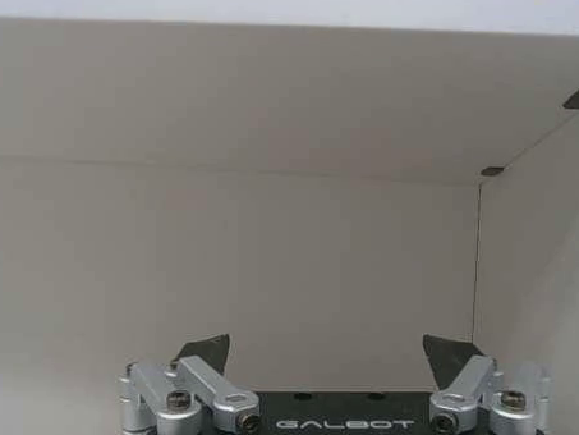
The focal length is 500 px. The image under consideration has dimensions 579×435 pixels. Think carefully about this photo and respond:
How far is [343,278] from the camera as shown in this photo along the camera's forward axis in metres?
0.391

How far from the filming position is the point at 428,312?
1.248 ft

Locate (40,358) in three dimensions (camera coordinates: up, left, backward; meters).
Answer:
(-0.117, 0.205, -0.411)

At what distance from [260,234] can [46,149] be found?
6.90 inches

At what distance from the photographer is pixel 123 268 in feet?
1.353

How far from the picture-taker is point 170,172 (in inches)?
16.40

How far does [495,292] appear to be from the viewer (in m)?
0.327

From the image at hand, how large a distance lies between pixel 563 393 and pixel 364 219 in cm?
20.6

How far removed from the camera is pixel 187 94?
24.2 centimetres

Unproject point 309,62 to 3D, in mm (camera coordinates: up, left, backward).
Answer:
(60, -8, -195)

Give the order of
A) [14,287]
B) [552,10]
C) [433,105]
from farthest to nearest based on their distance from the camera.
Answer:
[14,287], [433,105], [552,10]

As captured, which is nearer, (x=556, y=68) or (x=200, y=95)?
(x=556, y=68)

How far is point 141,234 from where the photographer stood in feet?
1.358

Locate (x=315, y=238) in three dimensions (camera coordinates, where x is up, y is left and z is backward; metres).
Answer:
(-0.017, -0.021, -0.397)

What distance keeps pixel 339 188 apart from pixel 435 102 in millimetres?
178

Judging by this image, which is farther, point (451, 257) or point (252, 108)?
point (451, 257)

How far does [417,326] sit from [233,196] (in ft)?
0.586

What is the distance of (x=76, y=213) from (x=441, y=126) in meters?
0.310

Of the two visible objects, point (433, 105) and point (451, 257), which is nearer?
point (433, 105)

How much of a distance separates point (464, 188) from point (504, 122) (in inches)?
6.04

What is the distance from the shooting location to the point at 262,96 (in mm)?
237

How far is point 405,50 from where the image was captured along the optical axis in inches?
7.04

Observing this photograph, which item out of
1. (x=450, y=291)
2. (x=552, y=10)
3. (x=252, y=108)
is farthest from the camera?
(x=450, y=291)
